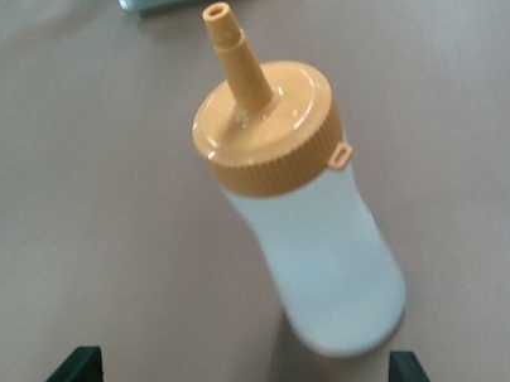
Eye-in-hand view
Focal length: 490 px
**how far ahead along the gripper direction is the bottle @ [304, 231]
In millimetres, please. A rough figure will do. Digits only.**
29

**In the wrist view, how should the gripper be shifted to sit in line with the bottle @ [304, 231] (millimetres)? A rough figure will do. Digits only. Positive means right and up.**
20, 38

